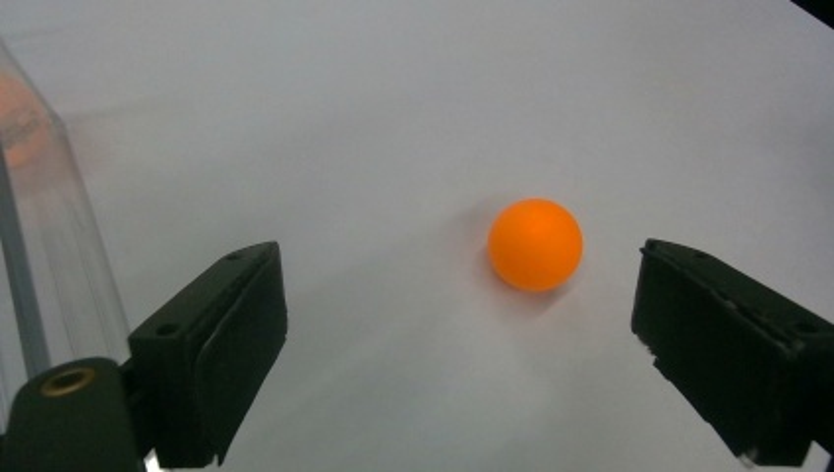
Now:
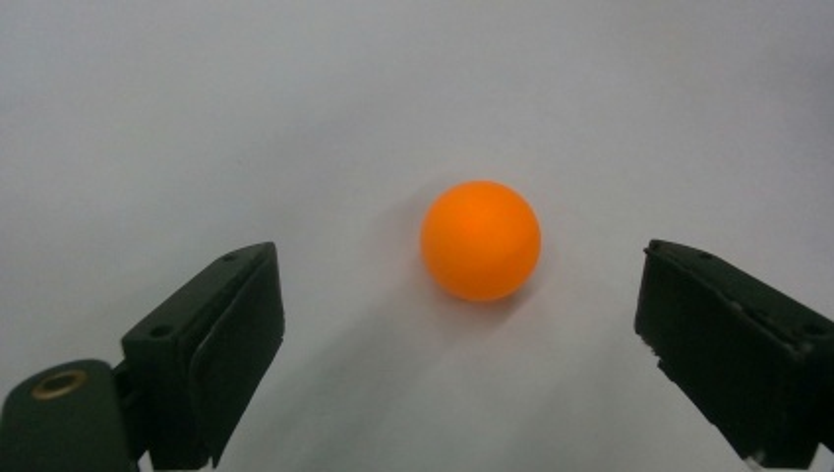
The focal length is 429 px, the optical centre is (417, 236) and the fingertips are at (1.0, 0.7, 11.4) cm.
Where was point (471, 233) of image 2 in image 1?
[531, 239]
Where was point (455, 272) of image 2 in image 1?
[513, 270]
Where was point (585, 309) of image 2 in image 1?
[607, 308]
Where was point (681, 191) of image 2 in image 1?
[690, 222]
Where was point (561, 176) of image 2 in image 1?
[593, 201]
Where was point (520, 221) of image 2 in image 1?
[567, 232]
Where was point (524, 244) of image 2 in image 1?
[569, 251]
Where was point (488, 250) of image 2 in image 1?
[543, 253]
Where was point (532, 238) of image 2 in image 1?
[575, 246]
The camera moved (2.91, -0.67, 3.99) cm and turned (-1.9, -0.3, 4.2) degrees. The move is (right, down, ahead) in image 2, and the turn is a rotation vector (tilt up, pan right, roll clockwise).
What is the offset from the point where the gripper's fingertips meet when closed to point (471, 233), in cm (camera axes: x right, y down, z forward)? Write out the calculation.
Match in image 1: (531, 239)
Lens distortion: small
With the camera's turn undone = (531, 239) rotated by (1.9, 0.3, -4.2) degrees = (533, 216)
Disparity in x = 533 - 471 = 62 px
Pixels from centre = 533 - 417 = 116 px
Depth = (focal length * move right - pixels from centre * move ahead) / disparity = (429 * 2.91 - 116 * 3.99) / 62 = (1248.39 - 462.84) / 62 = 785.55 / 62 = 12.7 cm
Right of the camera = (x - centre x) * depth / focal length = (471 - 417) * 12.7 / 429 = 1.6 cm
Down from the camera = (y - centre y) * depth / focal length = (233 - 236) * 12.7 / 429 = -0.1 cm
Offset = (right, down, depth) - fingertips = (1.6, -0.1, 12.7) - (1.0, 0.7, 11.4) = (0.6, -0.8, 1.3) cm
Between the fingers? no
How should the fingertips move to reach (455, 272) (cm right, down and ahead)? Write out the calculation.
Match in image 1: (513, 270)
Lens distortion: small
With the camera's turn undone = (513, 270) rotated by (1.9, 0.3, -4.2) degrees = (517, 249)
Disparity in x = 517 - 455 = 62 px
Pixels from centre = 517 - 417 = 100 px
Depth = (focal length * move right - pixels from centre * move ahead) / disparity = (429 * 2.91 - 100 * 3.99) / 62 = (1248.39 - 399) / 62 = 849.39 / 62 = 13.7 cm
Right of the camera = (x - centre x) * depth / focal length = (455 - 417) * 13.7 / 429 = 1.2 cm
Down from the camera = (y - centre y) * depth / focal length = (272 - 236) * 13.7 / 429 = 1.1 cm
Offset = (right, down, depth) - fingertips = (1.2, 1.1, 13.7) - (1.0, 0.7, 11.4) = (0.2, 0.4, 2.3) cm
Between the fingers? no
